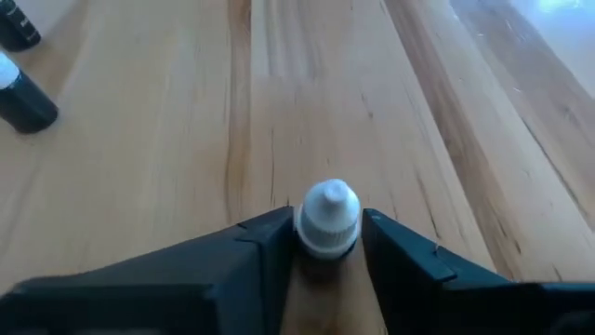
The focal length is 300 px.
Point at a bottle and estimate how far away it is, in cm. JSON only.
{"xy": [28, 108], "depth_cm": 12.8}
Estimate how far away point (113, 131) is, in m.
0.137
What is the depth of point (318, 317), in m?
0.100
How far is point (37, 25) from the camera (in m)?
0.177
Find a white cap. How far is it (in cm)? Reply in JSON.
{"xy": [327, 219], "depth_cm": 7.1}
